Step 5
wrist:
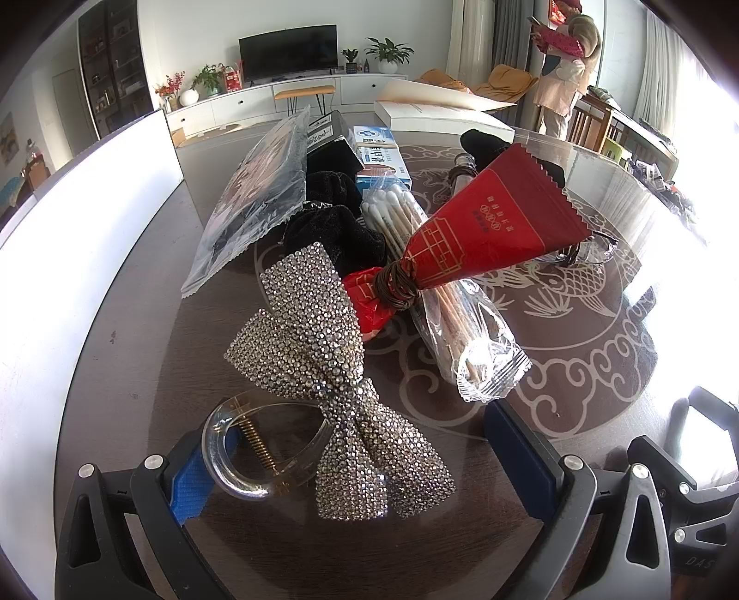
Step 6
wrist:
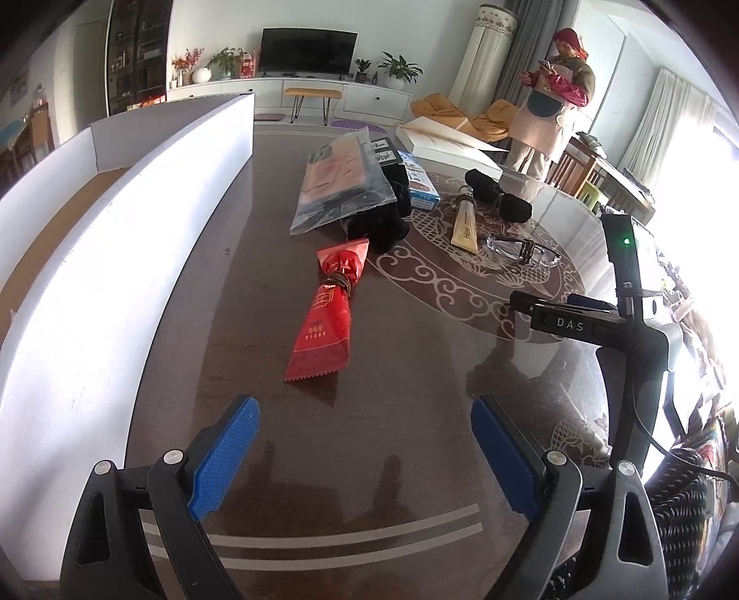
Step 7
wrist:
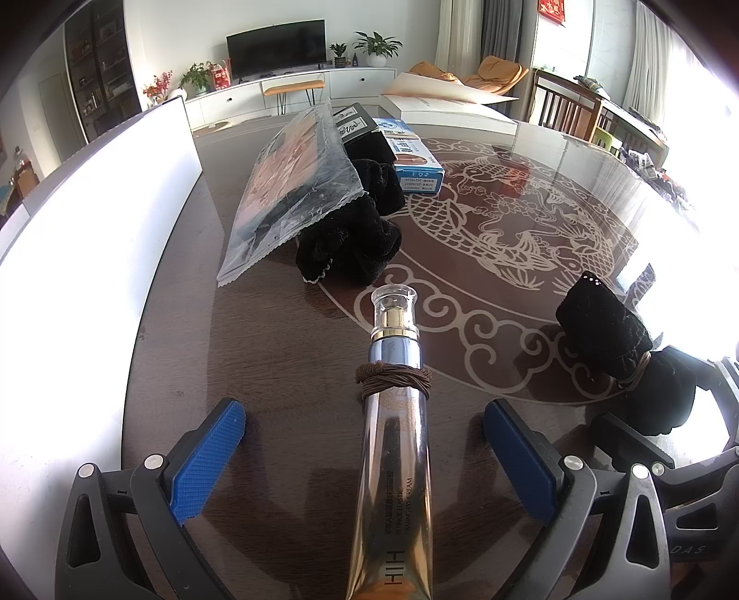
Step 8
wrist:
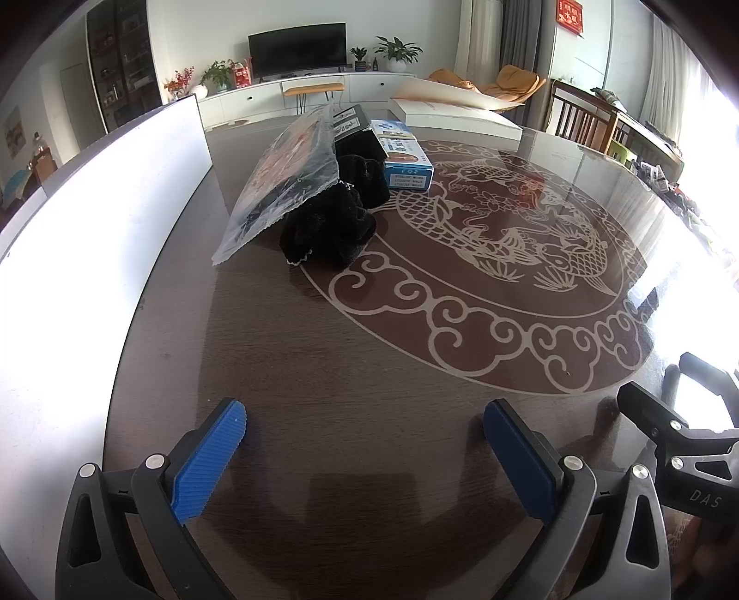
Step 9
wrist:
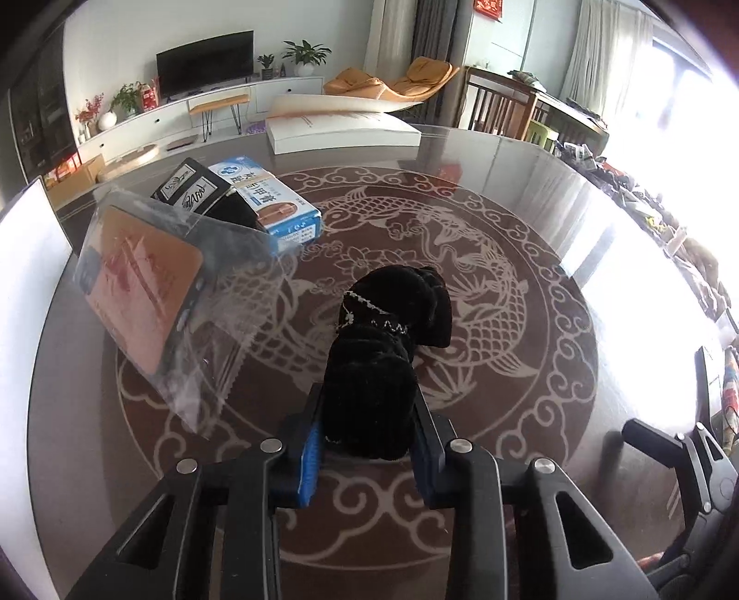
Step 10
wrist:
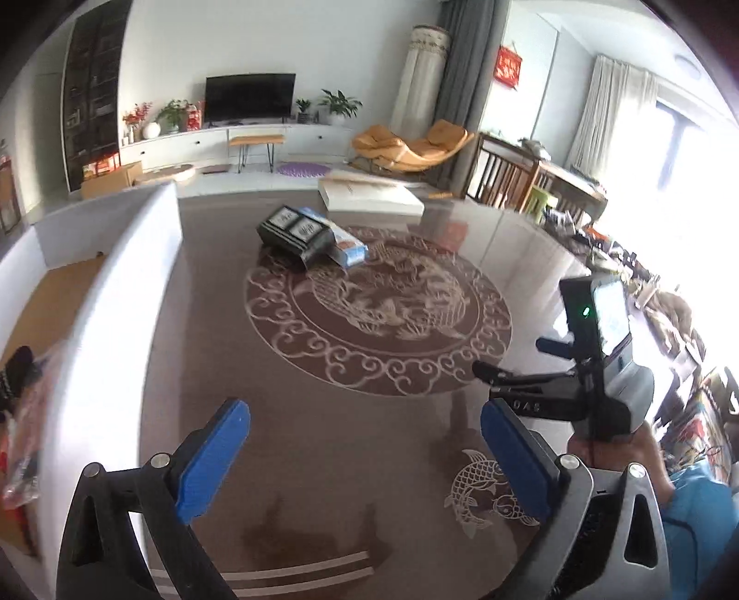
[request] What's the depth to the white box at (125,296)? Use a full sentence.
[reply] In camera coordinates, the white box at (125,296) has a depth of 20.7 cm.
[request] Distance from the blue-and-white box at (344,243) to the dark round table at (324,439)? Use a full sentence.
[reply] The 3D distance between the dark round table at (324,439) and the blue-and-white box at (344,243) comes to 29.1 cm.
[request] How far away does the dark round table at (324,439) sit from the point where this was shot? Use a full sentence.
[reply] The estimated depth of the dark round table at (324,439) from the camera is 23.0 cm.
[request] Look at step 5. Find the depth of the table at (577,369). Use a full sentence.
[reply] Measured from the camera, the table at (577,369) is 12.3 cm away.
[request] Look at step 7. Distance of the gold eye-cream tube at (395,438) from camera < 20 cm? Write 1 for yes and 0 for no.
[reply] 1
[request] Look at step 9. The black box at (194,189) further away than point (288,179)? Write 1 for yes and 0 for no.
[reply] 0
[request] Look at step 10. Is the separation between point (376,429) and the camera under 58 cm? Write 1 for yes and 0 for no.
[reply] 1
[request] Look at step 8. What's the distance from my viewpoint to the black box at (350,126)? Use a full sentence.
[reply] The distance from the camera to the black box at (350,126) is 19.4 cm.
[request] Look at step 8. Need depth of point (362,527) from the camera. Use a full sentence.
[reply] Relative to the camera, point (362,527) sits at a depth of 8.8 cm.
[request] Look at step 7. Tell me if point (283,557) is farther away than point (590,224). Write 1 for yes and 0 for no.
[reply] 0
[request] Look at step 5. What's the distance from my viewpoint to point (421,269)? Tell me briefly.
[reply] Along the camera's viewing axis, point (421,269) is 10.1 cm out.
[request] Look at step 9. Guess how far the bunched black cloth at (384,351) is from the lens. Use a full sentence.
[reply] The distance from the camera to the bunched black cloth at (384,351) is 10.5 cm.
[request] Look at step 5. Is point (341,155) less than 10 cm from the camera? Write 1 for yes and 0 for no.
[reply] 0
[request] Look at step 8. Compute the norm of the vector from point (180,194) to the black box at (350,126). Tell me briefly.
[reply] Straight-line distance, point (180,194) to the black box at (350,126): 16.7 cm.
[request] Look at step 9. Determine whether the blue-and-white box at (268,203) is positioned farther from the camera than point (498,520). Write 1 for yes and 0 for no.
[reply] 1
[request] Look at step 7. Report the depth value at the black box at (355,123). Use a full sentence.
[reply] The image puts the black box at (355,123) at a depth of 18.8 cm.
